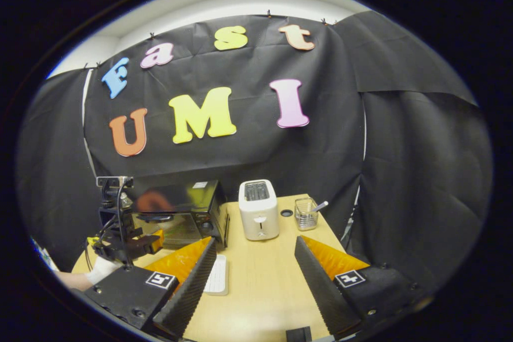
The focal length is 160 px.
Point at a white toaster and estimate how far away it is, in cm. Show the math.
Pixel: (257, 197)
Edge pixels: (240, 212), (277, 207)
Size in pixels = √((277 − 240)² + (212 − 207)²) = 37 px
Actual size ≈ 11.6 cm
Distance = focal length × actual size / size in pixels = 160 × 11.6 / 37 = 50.2 cm
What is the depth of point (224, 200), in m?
0.663
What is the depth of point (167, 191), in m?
0.580
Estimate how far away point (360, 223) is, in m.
0.850
